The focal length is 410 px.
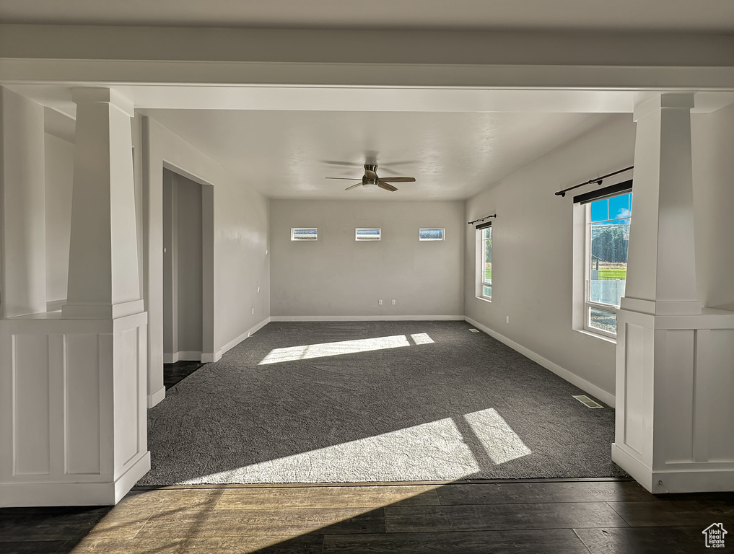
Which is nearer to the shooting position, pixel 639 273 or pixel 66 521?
pixel 66 521

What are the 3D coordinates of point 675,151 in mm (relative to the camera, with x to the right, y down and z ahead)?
(1804, -735, 2387)

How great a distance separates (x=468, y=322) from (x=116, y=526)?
298 inches

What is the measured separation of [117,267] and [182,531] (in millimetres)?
1461

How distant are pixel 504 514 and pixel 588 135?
3.69 m

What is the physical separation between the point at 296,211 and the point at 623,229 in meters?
6.60

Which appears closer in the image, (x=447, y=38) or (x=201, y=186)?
(x=447, y=38)

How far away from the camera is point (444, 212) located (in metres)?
9.11

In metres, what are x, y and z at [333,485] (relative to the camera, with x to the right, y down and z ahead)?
(-0.20, 1.23, 2.41)

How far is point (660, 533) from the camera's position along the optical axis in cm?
199

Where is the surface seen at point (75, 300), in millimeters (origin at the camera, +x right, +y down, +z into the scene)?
(-1627, 131, 2281)

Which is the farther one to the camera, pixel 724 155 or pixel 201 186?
pixel 201 186

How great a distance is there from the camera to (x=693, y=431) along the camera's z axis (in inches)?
93.5

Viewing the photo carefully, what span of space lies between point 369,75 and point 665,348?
2.32 m

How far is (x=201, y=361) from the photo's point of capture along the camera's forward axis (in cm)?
545

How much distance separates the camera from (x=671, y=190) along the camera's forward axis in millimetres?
2383

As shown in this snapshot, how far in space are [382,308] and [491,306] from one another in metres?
2.67

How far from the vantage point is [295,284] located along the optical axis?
29.9 ft

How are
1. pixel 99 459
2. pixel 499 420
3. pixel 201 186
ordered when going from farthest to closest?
pixel 201 186
pixel 499 420
pixel 99 459

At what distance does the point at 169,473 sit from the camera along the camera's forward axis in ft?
8.34

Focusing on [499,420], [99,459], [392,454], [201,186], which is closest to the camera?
[99,459]

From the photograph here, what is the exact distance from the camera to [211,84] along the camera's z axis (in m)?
2.33

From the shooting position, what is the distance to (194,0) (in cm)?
205
